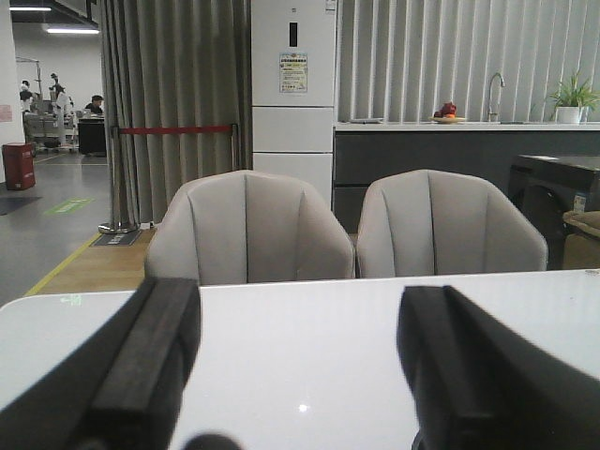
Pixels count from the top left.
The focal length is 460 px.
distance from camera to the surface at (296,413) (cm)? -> Looks like 51.7 centimetres.
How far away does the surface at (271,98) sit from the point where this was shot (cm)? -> Maybe 310.4 centimetres.
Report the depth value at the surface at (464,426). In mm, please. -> 75 millimetres.
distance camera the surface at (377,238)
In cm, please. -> 113.3 centimetres or so.
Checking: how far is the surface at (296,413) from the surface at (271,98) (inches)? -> Roughly 108.7 inches.
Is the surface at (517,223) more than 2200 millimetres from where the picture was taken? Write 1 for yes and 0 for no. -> 0
